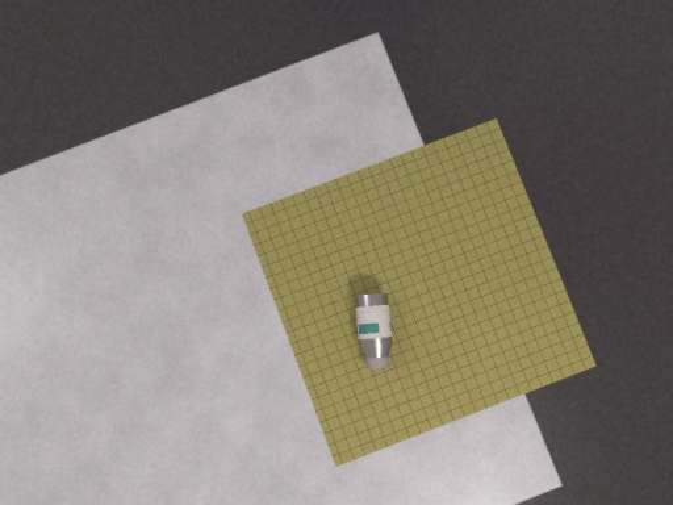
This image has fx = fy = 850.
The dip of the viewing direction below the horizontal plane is 85°.
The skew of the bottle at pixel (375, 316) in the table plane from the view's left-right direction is 85°.
